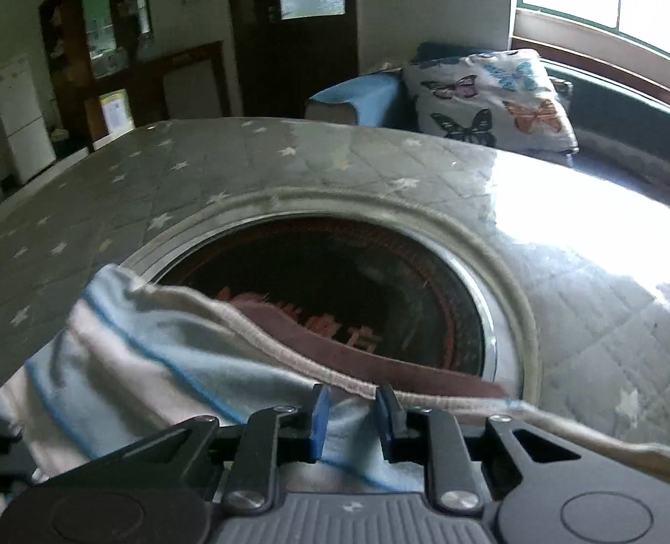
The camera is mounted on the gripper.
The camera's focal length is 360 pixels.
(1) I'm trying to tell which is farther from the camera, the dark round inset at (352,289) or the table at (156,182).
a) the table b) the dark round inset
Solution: a) the table
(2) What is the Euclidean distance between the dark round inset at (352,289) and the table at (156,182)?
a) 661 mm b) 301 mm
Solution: b) 301 mm
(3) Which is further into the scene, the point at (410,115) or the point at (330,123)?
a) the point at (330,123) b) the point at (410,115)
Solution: b) the point at (410,115)
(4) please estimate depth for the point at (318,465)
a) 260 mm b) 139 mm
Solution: b) 139 mm
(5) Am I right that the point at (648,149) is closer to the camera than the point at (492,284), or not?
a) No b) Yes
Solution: a) No
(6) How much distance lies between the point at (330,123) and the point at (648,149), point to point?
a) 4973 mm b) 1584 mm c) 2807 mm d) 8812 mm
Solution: b) 1584 mm
